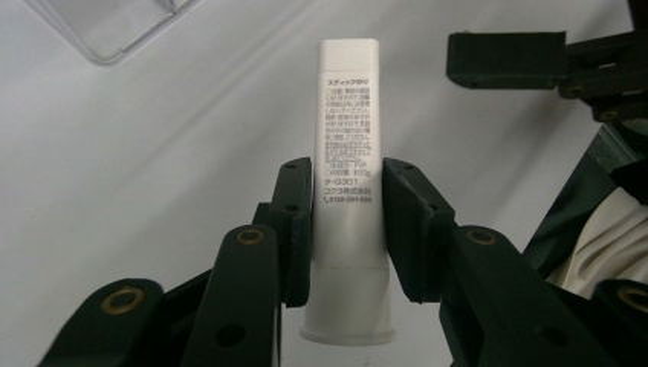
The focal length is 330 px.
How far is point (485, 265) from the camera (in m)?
0.063
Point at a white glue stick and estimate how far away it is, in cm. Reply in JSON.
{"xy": [347, 308], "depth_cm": 8.8}
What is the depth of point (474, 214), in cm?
18.9
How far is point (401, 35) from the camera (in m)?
0.192
